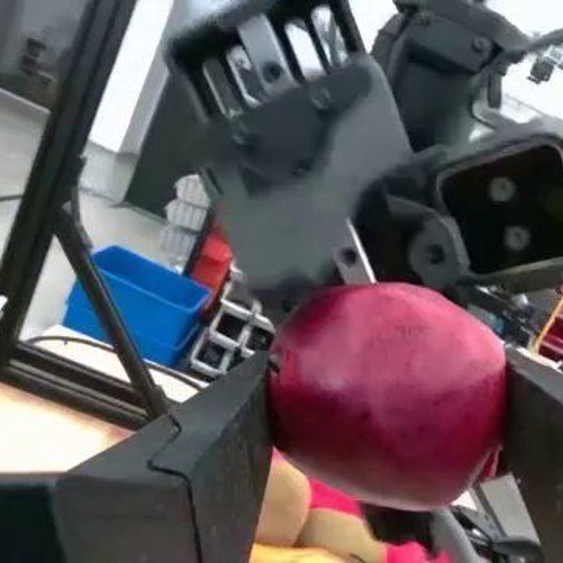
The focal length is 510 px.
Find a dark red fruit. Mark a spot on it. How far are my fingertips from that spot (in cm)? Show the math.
Where the fingertips would meet: at (382, 373), depth: about 10.9 cm
Dark red fruit: at (387, 382), depth: about 8.9 cm
Forward = object depth - fingertip depth = 8.9 - 10.9 = -2.0 cm
Right of the fingertips: about -0.1 cm
Down from the fingertips: about -0.2 cm
Straight-line distance = sqrt(forward^2 + right^2 + down^2) = sqrt((-2.0)^2 + (-0.1)^2 + (-0.2)^2) = 2.0 cm
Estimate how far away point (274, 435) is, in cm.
9.7
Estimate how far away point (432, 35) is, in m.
0.216
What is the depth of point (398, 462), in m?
0.088
